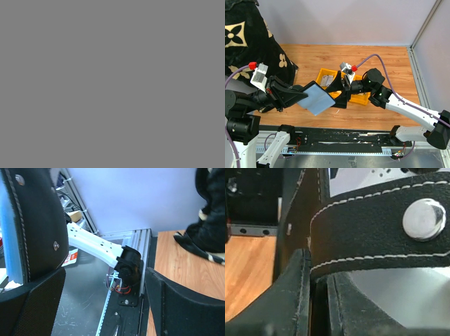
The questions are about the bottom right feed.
The spot at pixel (328, 242) appears at a camera distance of 9.9 cm.
The spot at pixel (243, 188) is at a depth of 28.8 cm.
The straight-line distance between the spot at pixel (297, 207) and the spot at pixel (243, 188) is 15.5 cm.
The actual distance between the spot at pixel (280, 313) and the spot at pixel (303, 244) is close to 5.8 cm.
Looking through the camera, the spot at pixel (297, 207) is about 14.8 cm away.
